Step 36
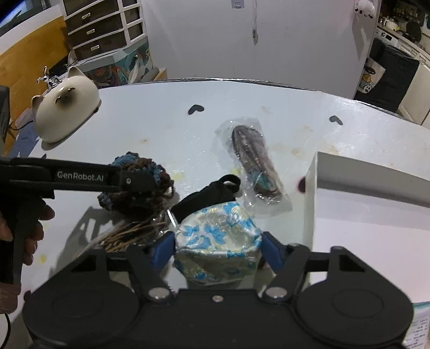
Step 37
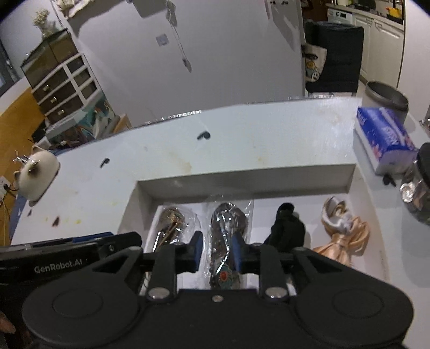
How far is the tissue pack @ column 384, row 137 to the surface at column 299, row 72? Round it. 87 centimetres
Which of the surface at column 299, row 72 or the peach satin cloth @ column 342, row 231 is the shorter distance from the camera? The peach satin cloth @ column 342, row 231
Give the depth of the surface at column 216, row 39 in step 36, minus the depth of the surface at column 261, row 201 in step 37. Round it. 51 centimetres
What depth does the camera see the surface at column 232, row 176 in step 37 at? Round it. 26 centimetres
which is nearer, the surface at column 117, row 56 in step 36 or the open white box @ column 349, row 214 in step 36 The open white box @ column 349, row 214 in step 36
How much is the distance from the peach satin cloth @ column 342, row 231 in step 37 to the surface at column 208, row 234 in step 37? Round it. 17 centimetres
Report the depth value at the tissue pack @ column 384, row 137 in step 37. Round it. 22 centimetres
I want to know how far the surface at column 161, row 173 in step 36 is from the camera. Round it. 21 centimetres
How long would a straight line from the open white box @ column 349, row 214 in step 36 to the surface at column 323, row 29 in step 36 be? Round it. 92 centimetres
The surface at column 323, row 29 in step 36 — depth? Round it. 61 centimetres
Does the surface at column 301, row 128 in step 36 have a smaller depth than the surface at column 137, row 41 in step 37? Yes
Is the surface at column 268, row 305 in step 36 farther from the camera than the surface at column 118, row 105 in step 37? No
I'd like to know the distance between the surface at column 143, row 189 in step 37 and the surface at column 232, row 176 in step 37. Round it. 14 centimetres
